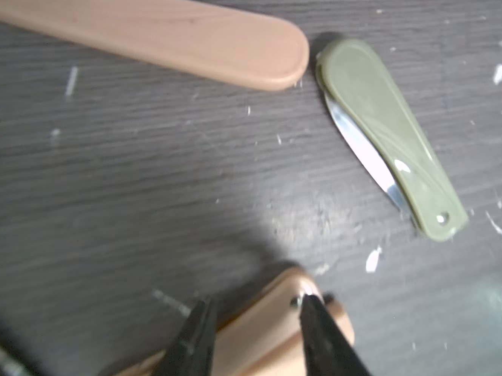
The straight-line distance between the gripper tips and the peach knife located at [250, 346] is 1.6 cm.
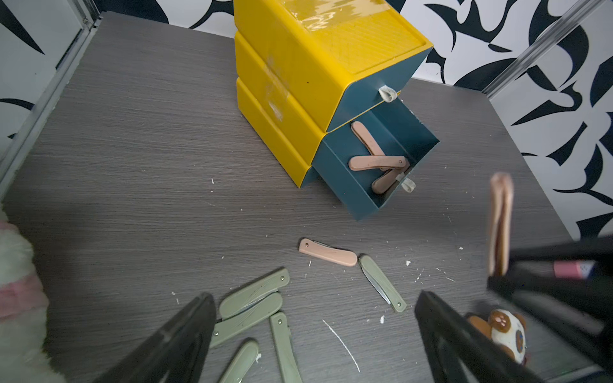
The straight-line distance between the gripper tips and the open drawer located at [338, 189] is 21.9 cm.
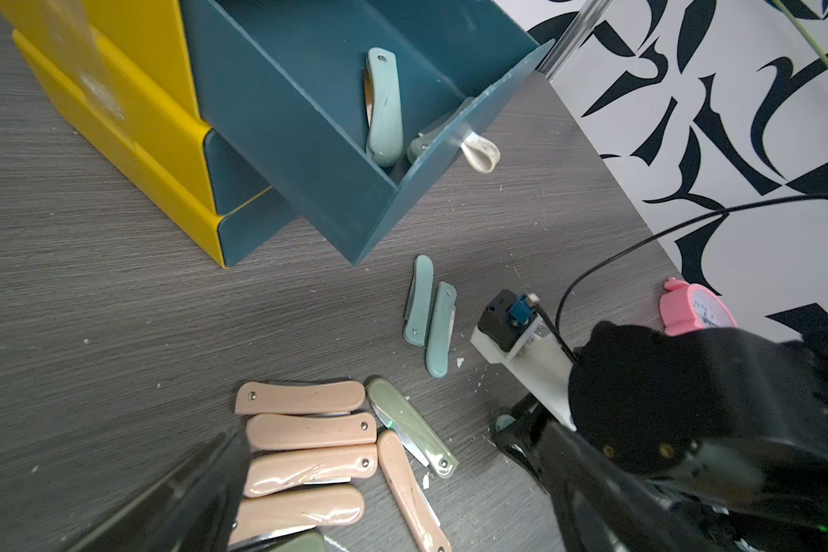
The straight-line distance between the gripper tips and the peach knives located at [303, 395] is 17.5 cm.
